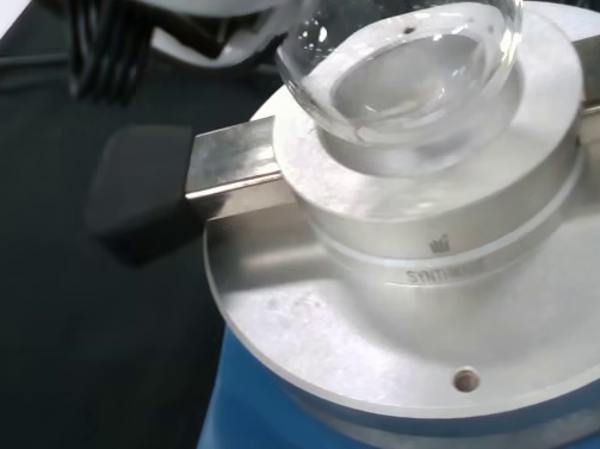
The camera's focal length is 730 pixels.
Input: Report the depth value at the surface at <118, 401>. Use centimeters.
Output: 31
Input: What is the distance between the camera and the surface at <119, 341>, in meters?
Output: 0.33
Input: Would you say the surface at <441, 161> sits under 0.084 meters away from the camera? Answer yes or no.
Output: No
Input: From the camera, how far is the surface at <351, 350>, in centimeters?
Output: 18
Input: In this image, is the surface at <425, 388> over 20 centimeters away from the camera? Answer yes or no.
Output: No
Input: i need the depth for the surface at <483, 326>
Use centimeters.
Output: 17
